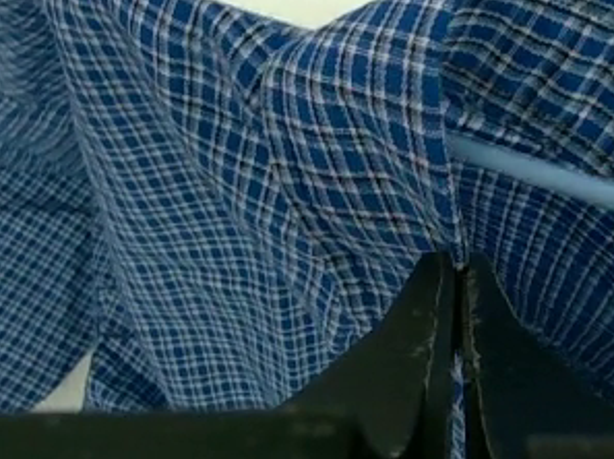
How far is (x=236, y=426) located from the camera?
37mm

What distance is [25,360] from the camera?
435 millimetres

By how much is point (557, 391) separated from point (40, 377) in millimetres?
389

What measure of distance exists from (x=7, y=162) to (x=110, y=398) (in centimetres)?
12.9

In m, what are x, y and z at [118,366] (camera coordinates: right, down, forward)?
(-0.092, 0.068, 0.434)

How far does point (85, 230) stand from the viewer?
1.466 feet

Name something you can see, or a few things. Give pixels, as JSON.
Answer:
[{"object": "shirt", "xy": [253, 149]}]

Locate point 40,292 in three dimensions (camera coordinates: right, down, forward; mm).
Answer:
(-132, 31, 440)

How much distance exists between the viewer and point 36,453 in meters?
0.037

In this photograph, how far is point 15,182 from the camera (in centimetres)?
44.1

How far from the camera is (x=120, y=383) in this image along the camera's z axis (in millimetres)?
433

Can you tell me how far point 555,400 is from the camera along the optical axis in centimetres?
8.1

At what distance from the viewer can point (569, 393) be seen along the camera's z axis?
83mm
